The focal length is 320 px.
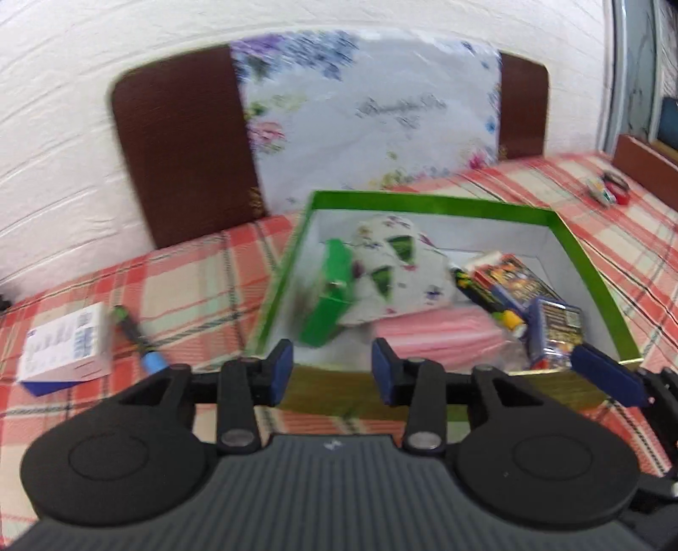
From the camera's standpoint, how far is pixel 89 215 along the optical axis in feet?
1.11

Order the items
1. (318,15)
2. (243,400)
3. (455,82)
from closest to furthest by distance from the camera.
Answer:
(243,400) < (318,15) < (455,82)

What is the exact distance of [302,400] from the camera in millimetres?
191

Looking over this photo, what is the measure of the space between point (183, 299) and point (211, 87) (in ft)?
0.81

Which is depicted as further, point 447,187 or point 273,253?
point 447,187

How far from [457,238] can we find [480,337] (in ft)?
0.51

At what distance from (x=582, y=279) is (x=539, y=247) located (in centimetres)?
9.1

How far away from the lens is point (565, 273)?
0.26m

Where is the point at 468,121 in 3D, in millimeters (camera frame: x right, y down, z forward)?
(244, -271, 475)

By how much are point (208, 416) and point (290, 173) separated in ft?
1.05

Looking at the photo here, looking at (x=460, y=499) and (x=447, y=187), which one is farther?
(x=447, y=187)

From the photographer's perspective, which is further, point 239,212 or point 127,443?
point 239,212

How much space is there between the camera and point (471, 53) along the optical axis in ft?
1.32

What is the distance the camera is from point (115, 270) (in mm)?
359

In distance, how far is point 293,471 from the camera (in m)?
0.05

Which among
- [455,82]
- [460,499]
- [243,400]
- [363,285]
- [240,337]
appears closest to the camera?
[460,499]

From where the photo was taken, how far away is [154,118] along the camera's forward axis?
0.994 ft

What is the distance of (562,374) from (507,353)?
0.181 ft

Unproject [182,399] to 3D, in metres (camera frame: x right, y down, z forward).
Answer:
(-0.040, 0.034, 0.074)

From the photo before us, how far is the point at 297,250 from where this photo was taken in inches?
10.30

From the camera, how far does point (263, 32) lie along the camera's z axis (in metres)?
0.31

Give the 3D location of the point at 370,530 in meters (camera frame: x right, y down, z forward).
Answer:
(0.006, 0.041, 0.038)

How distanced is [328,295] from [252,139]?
25.6 cm
